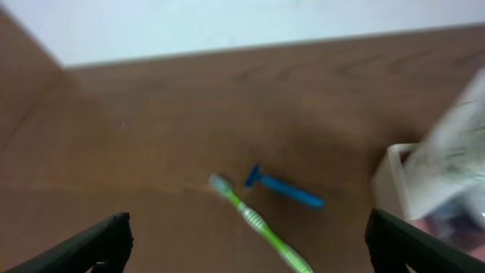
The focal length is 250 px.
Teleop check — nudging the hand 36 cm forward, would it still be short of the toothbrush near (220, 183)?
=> no
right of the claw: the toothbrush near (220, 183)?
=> no
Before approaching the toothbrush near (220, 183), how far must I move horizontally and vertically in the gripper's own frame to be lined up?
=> 3.8 cm to the left, 16.1 cm down
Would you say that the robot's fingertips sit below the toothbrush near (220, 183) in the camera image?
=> yes
